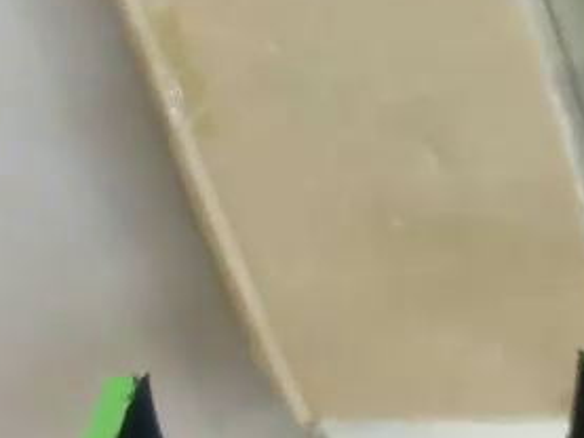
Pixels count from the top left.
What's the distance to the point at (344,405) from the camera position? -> approx. 25.4 cm
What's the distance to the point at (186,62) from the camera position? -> approx. 23.6 cm
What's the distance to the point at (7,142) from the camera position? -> approx. 33.0 cm
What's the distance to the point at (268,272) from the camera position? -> approx. 25.0 cm
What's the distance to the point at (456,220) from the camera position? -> approx. 20.4 cm
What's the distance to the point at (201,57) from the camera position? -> approx. 23.2 cm
